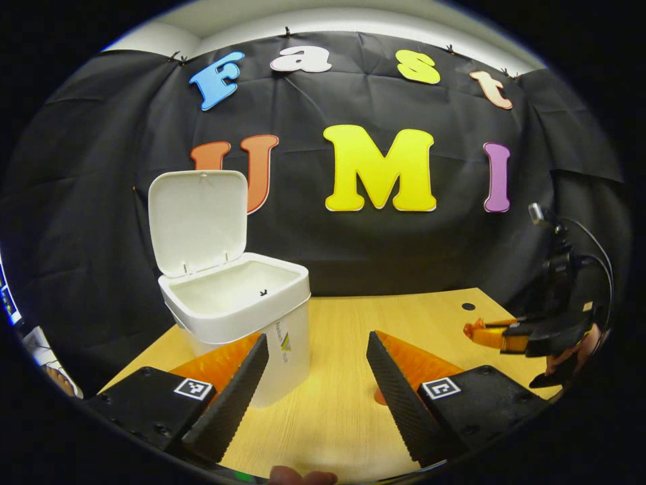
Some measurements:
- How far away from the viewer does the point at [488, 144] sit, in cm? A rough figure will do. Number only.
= 53
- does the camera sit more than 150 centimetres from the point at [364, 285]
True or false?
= false
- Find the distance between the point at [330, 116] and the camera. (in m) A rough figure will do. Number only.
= 0.57
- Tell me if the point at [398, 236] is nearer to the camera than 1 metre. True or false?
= true
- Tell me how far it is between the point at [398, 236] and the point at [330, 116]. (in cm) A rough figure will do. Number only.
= 48
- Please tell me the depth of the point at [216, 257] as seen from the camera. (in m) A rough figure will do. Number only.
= 0.38
